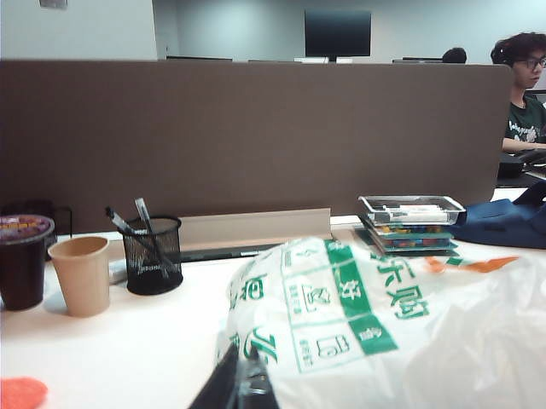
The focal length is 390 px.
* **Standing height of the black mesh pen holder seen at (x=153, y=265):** 0.092 m
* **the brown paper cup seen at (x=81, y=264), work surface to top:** 0.093 m
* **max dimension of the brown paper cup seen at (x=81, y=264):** 0.106 m
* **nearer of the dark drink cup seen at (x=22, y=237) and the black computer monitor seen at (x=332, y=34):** the dark drink cup
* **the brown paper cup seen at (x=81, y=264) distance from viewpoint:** 0.490 m
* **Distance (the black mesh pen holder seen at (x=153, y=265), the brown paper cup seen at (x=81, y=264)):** 0.108 m
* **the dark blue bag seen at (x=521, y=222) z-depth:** 0.736 m
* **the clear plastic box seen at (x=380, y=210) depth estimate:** 0.719 m
